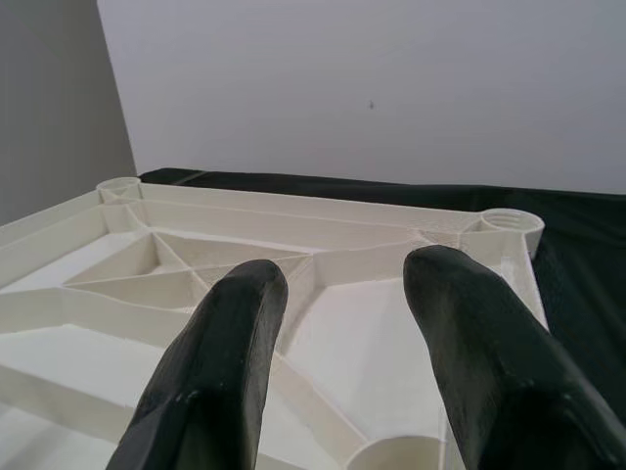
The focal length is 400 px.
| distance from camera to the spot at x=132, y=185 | 43.6 cm |
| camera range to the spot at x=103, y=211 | 40.4 cm |
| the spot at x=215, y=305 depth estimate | 7.1 cm |
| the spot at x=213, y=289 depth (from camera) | 8.0 cm |
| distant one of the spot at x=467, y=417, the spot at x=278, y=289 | the spot at x=278, y=289 |
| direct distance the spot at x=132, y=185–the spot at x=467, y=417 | 44.0 cm |
